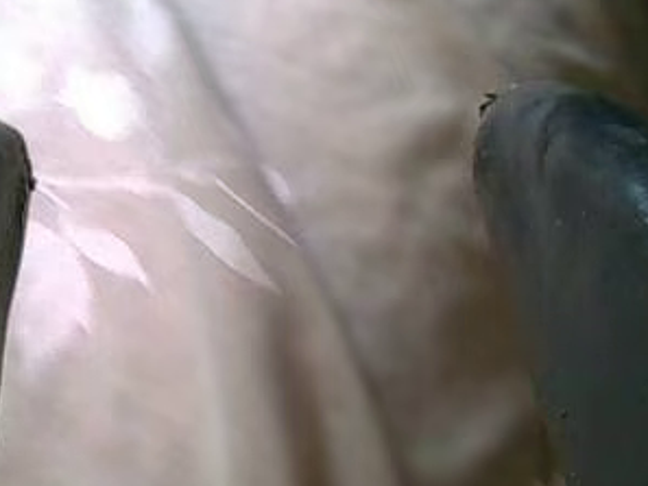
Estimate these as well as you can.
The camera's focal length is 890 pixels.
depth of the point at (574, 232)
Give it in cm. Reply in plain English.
Looks like 7.8 centimetres.
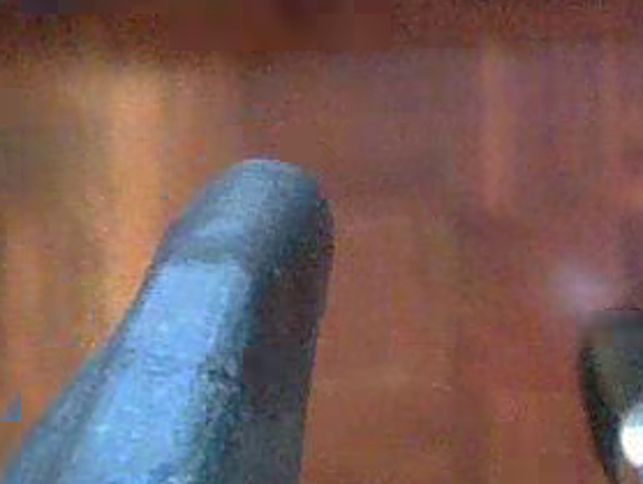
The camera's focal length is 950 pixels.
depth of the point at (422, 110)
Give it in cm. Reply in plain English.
Looks like 67.1 centimetres.
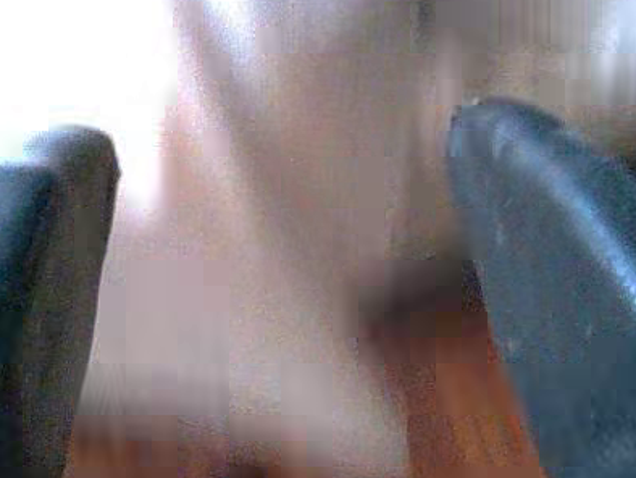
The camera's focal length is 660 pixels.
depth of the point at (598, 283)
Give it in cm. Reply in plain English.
Looks like 6.3 centimetres.
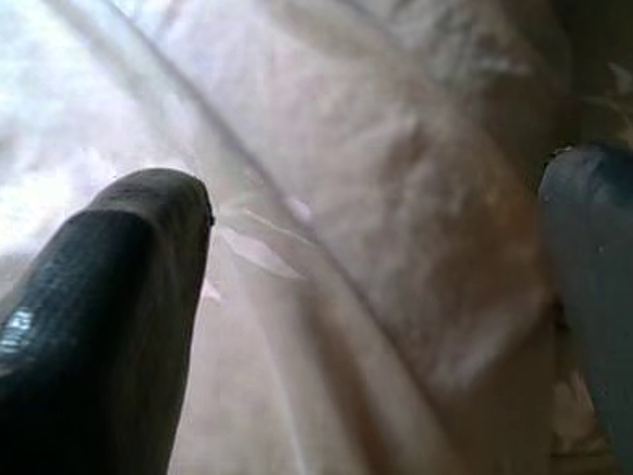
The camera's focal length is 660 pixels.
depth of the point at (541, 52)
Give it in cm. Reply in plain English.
Looks like 27.1 centimetres.
